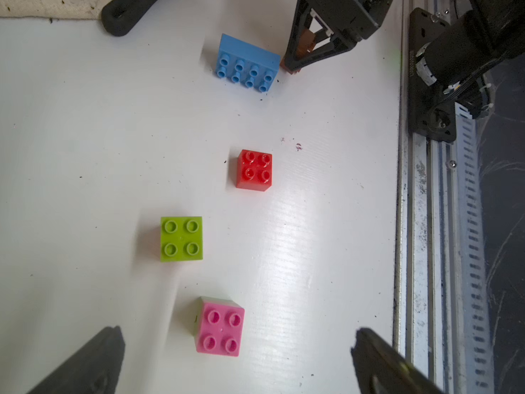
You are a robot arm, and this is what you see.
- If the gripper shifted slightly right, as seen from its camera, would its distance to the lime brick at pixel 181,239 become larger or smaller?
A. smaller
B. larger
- B. larger
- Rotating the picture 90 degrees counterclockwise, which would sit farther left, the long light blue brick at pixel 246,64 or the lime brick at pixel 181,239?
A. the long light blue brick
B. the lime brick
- A. the long light blue brick
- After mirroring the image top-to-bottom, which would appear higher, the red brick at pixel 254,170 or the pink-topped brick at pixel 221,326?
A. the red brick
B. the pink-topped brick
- B. the pink-topped brick
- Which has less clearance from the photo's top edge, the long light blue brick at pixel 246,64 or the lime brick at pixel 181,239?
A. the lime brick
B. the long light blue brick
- B. the long light blue brick
